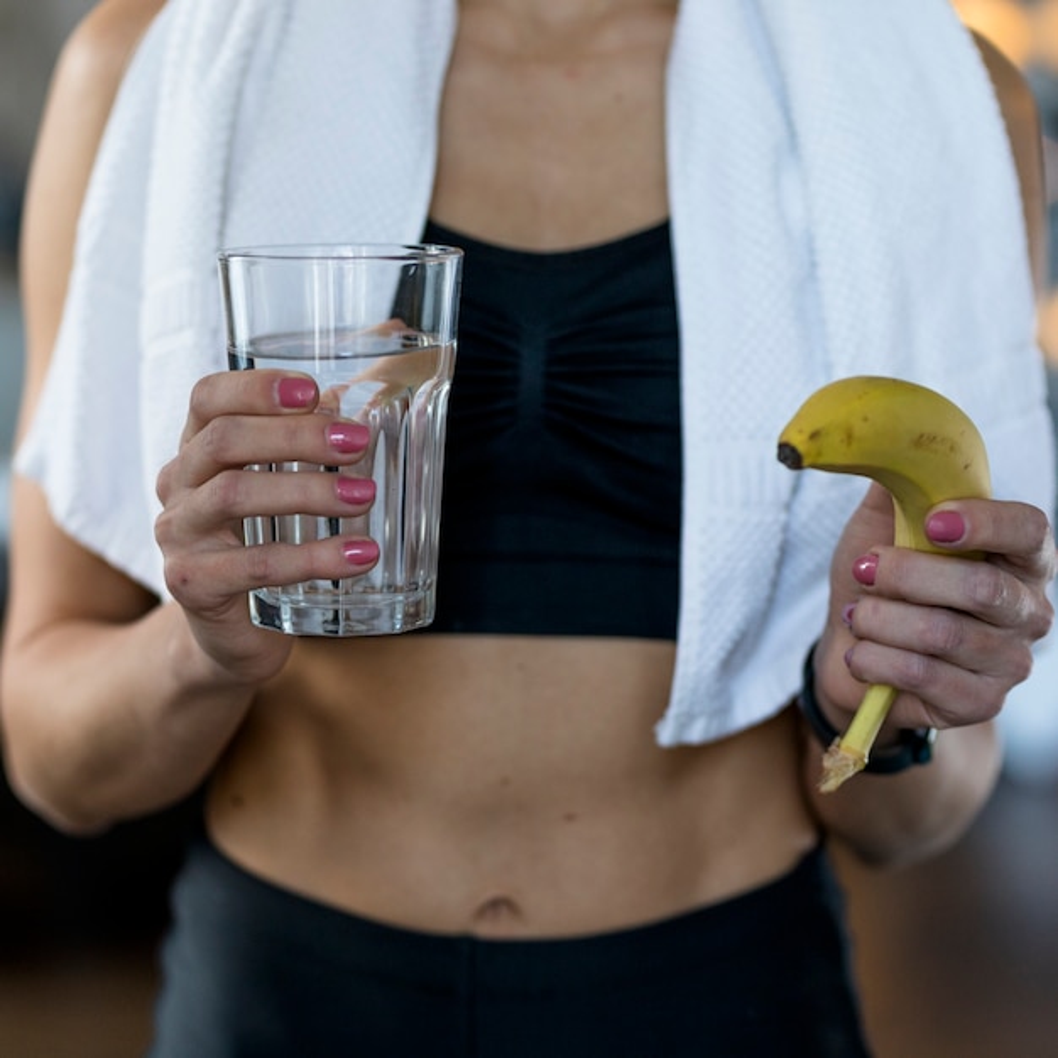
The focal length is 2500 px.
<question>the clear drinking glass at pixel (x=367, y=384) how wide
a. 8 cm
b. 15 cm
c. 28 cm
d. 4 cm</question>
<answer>a.</answer>
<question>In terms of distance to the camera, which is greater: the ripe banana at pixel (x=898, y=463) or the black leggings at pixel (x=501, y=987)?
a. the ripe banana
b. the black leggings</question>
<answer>b.</answer>
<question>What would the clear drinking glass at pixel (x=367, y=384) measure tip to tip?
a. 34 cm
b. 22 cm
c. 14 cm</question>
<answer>c.</answer>
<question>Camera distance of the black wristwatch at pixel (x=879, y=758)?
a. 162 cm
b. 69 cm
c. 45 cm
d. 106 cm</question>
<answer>d.</answer>
